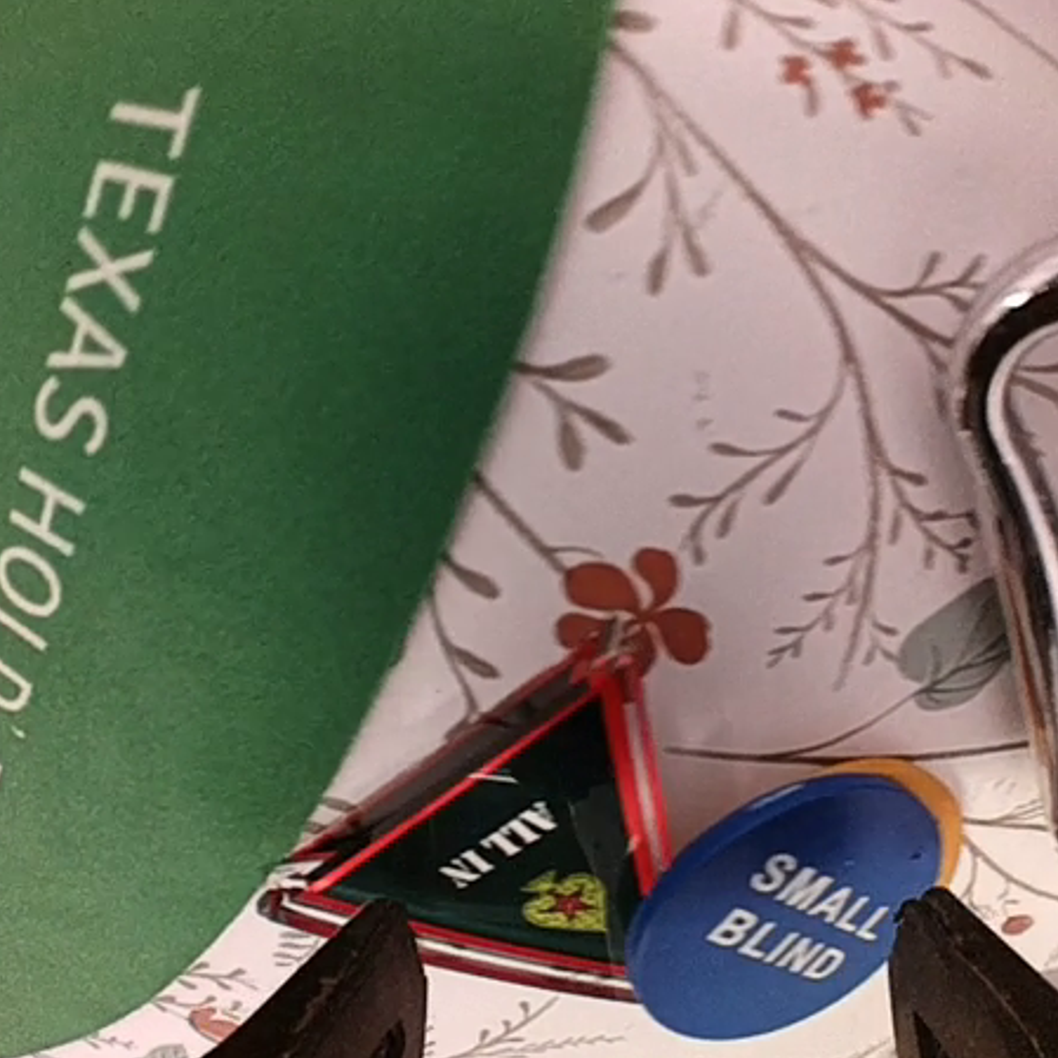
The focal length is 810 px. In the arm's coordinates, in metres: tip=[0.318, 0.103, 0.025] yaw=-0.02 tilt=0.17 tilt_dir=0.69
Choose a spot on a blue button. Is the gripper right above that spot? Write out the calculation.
Blue button: pixel (766, 922)
Spot straight below the gripper: (656, 927)
Offset right in the image ≈ 0.015 m
Offset up in the image ≈ -0.002 m
Image right, in the arm's axes = (cos(yaw), sin(yaw)) = (cos(-0.02), sin(-0.02)) = (1.000, -0.020)
Image up, in the arm's axes = (-sin(yaw), cos(yaw)) = (0.020, 1.000)
Move = offset right * image right + offset up * image up = 0.015 * (1.000, -0.020) + (-0.002) * (0.020, 1.000) = (0.015, -0.002) m
New position = tip + move = (0.318, 0.103) + (0.015, -0.002) = (0.333, 0.101) m
Length of the move = sqrt(0.015^2 + (-0.002)^2) = 0.015 m
Lined up (within 0.02 m)? 0.015 < 0.02, so yes
